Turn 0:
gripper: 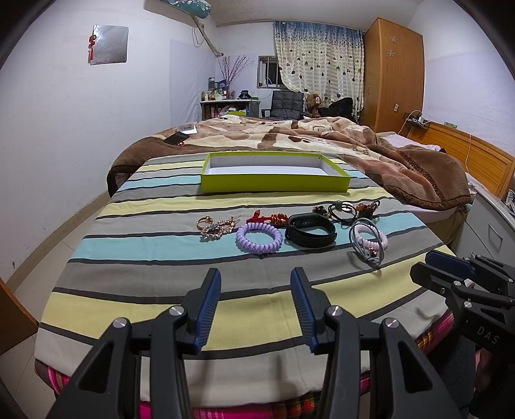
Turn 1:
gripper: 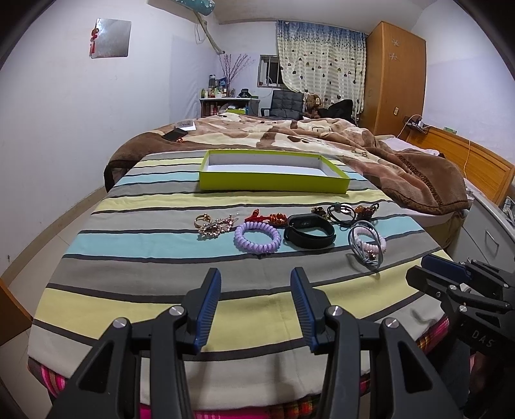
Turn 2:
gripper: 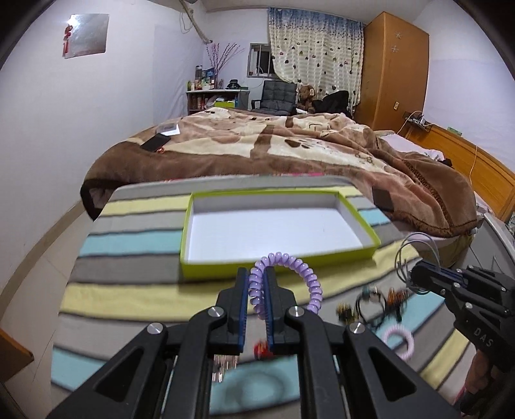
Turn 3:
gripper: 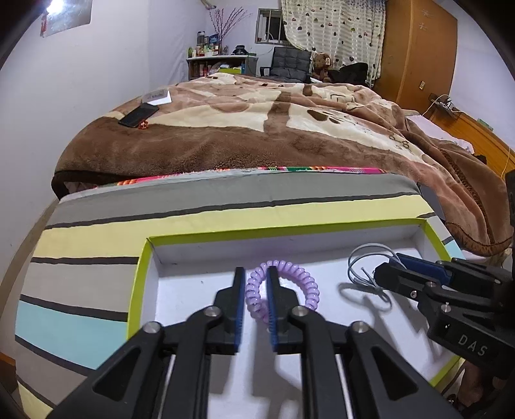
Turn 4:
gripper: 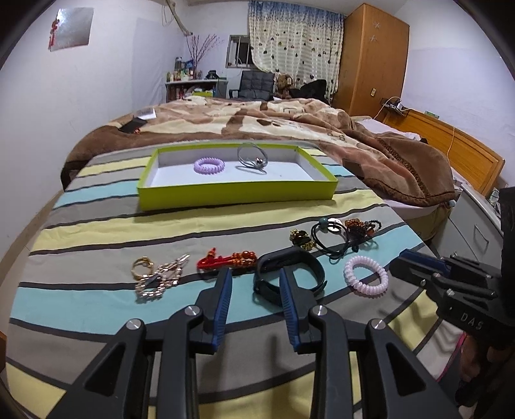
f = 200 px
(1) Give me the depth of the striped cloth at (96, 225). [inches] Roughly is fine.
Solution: approx. 8 inches
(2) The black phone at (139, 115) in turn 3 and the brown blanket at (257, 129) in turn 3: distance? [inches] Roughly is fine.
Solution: approx. 16 inches
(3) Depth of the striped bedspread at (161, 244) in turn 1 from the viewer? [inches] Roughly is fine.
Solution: approx. 8 inches
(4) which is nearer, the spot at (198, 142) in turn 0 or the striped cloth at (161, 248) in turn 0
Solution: the striped cloth at (161, 248) in turn 0
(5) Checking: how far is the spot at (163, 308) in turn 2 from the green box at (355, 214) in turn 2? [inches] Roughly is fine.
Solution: approx. 13 inches
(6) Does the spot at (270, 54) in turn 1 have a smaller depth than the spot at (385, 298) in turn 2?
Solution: nope
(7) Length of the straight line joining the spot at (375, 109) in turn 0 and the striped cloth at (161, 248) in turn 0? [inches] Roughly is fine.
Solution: approx. 91 inches
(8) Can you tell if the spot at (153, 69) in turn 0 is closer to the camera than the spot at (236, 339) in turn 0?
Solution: nope
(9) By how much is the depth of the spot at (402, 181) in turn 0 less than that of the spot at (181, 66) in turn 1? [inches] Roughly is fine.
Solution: 41 inches
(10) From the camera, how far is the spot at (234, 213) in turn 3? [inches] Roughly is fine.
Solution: approx. 7 inches
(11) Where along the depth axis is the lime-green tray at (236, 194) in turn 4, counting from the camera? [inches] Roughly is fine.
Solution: approx. 10 inches
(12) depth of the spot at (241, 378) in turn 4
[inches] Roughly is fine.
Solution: approx. 4 inches
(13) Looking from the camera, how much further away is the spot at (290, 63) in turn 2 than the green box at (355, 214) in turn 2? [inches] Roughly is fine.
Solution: approx. 63 inches
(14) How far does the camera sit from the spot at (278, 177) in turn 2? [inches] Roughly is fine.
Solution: approx. 18 inches
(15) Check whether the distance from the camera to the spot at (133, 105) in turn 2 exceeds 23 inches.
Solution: yep
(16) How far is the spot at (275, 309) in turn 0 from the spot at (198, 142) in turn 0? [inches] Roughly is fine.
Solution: approx. 37 inches
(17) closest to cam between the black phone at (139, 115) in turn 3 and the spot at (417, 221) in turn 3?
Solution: the spot at (417, 221) in turn 3
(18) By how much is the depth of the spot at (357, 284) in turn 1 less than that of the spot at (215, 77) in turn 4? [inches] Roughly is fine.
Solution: 73 inches
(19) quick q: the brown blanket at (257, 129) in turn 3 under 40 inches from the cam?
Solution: yep
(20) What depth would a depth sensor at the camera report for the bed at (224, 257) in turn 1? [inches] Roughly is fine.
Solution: approx. 8 inches
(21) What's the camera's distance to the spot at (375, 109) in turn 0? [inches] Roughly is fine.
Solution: approx. 62 inches
